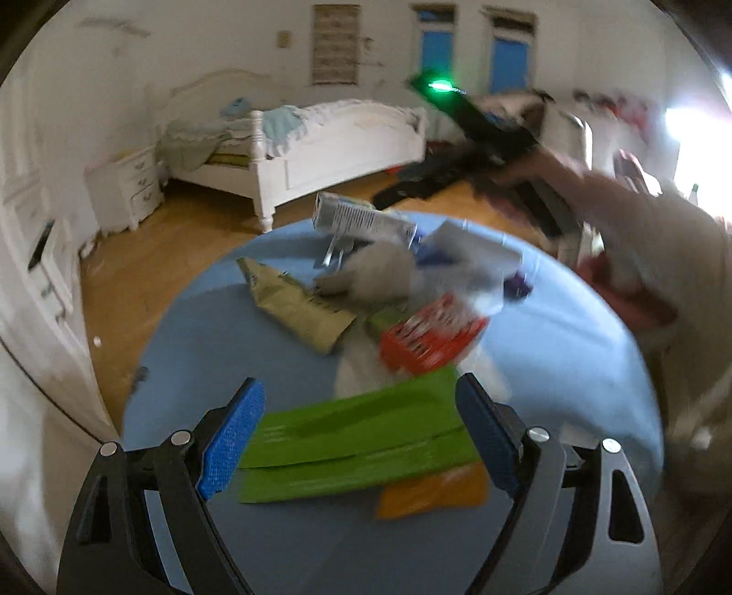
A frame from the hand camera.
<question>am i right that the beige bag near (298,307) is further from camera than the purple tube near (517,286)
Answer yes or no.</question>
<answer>no</answer>
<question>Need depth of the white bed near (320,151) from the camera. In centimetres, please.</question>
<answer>152.0 cm</answer>
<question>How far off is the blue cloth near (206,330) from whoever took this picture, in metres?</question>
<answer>0.244 m</answer>
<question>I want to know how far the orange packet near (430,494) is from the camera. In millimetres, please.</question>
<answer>149 mm</answer>
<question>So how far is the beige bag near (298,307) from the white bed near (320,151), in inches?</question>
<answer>62.1 in</answer>
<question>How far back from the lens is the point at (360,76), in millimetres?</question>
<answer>2978 mm</answer>
